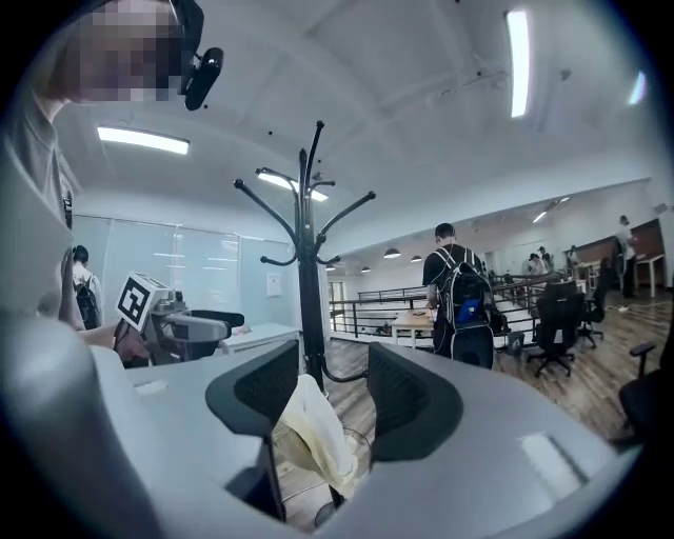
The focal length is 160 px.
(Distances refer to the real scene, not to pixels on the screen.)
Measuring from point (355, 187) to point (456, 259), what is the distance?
2.918 metres

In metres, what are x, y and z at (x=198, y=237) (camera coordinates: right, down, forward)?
(-2.212, -0.439, 2.104)

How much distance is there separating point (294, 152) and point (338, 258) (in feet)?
8.872

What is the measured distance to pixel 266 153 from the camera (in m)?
2.223

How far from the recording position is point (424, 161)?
2.518 m

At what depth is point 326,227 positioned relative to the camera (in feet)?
1.403

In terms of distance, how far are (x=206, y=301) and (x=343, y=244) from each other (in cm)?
298.0

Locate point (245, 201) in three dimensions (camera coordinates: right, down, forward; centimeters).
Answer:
(-176.9, -125.2, 281.4)

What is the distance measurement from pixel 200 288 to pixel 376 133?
12.285 ft

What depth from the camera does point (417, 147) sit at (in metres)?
2.331

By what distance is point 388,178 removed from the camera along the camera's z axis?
9.877ft

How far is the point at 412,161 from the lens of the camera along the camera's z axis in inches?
104.16

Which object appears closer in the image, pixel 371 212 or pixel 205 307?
pixel 205 307

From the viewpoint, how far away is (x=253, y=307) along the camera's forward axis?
2.585 m

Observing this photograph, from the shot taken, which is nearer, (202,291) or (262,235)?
(202,291)

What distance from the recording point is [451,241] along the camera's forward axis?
1.154m

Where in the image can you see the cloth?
[311, 432]

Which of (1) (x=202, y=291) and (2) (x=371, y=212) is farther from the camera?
(2) (x=371, y=212)
